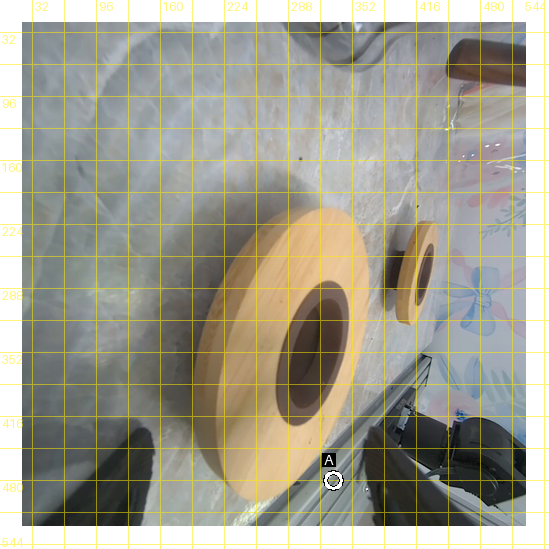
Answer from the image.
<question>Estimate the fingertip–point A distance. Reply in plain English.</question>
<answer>Right now, point A is 216 millimetres from the gripper tips.</answer>
